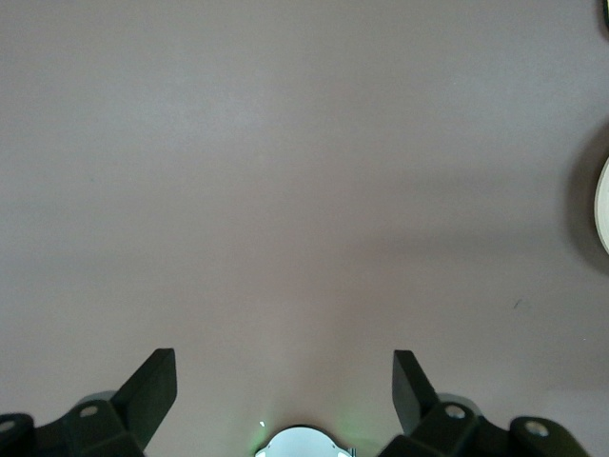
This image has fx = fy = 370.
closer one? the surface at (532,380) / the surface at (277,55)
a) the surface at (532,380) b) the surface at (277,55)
b
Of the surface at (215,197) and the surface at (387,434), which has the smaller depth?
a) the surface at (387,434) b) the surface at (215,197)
b
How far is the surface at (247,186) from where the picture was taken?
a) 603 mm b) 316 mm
a
